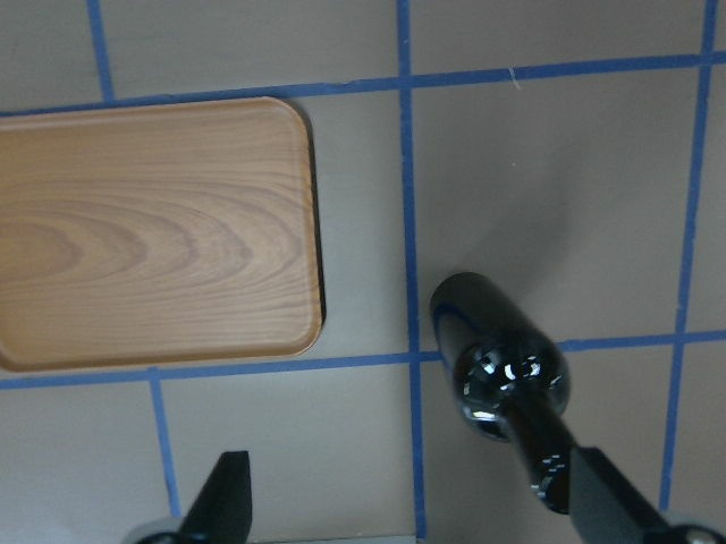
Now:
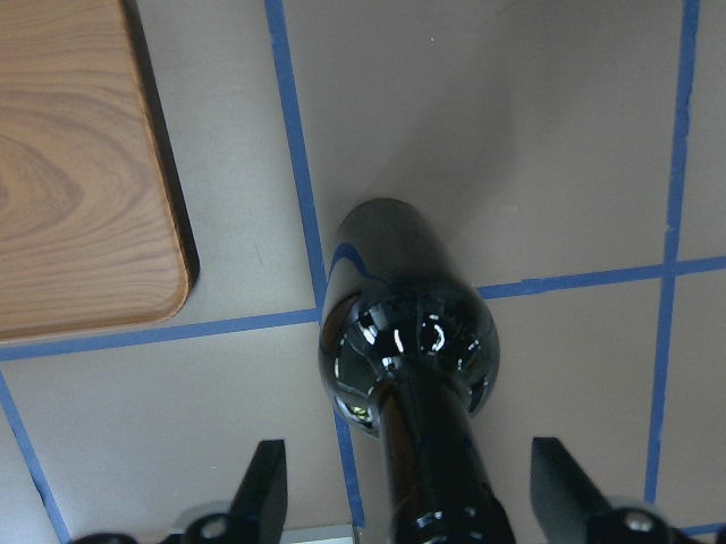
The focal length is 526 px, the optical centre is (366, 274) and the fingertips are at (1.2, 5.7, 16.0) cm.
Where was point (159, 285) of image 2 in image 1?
[295, 327]
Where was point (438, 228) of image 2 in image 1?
[509, 297]
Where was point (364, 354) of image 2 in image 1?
[486, 381]
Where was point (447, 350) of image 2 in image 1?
[542, 378]
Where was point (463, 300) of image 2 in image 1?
[548, 347]
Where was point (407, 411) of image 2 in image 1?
[525, 414]
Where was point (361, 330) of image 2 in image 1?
[482, 366]
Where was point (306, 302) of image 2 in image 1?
[402, 347]
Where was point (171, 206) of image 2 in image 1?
[318, 269]
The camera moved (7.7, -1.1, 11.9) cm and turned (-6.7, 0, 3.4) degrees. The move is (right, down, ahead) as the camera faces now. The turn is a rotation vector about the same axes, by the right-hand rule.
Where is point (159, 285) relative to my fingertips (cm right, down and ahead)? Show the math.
Match in image 1: (295, 327)
Lens distortion: small
Without the rotation = (295, 327) rotated by (6.7, 0, -3.4) degrees = (297, 269)
Shift in x = 297 − 159 = 138 px
Pixels from centre = 297 − 366 = -69 px
Depth = (focal length × move right − pixels from centre × move ahead) ÷ shift = (526 × 7.7 − (-69) × 11.9) ÷ 138 = (4050.2 − (-821.1)) ÷ 138 = 4871.3 ÷ 138 = 35.3 cm
Right of the camera = (x − centre x) × depth ÷ focal length = (159 − 366) × 35.3 ÷ 526 = -13.9 cm
Down from the camera = (y − centre y) × depth ÷ focal length = (285 − 274) × 35.3 ÷ 526 = 0.7 cm
From the fingertips = (right, down, depth) − fingertips = (-13.9, 0.7, 35.3) − (1.2, 5.7, 16.0) = (-15.1, -5.0, 19.3) cm
Between the fingers? no
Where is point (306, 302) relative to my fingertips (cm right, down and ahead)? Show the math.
Match in image 1: (402, 347)
Lens distortion: small
Without the rotation = (402, 347) rotated by (6.7, 0, -3.4) degrees = (404, 283)
Shift in x = 404 − 306 = 98 px
Pixels from centre = 404 − 366 = 38 px
Depth = (focal length × move right − pixels from centre × move ahead) ÷ shift = (526 × 7.7 − 38 × 11.9) ÷ 98 = (4050.2 − 452.2) ÷ 98 = 3598 ÷ 98 = 36.7 cm
Right of the camera = (x − centre x) × depth ÷ focal length = (306 − 366) × 36.7 ÷ 526 = -4.2 cm
Down from the camera = (y − centre y) × depth ÷ focal length = (302 − 274) × 36.7 ÷ 526 = 2.0 cm
From the fingertips = (right, down, depth) − fingertips = (-4.2, 2.0, 36.7) − (1.2, 5.7, 16.0) = (-5.4, -3.7, 20.7) cm
Between the fingers? no
